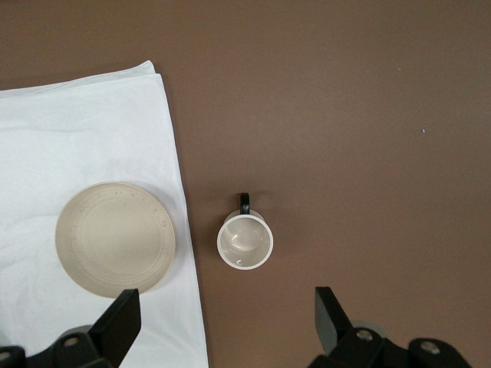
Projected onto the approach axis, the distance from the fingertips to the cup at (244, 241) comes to 16.3 in.
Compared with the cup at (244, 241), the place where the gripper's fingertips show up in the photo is lower.
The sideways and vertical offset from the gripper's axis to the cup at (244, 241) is 0.3 in to the right and 3.9 in down.
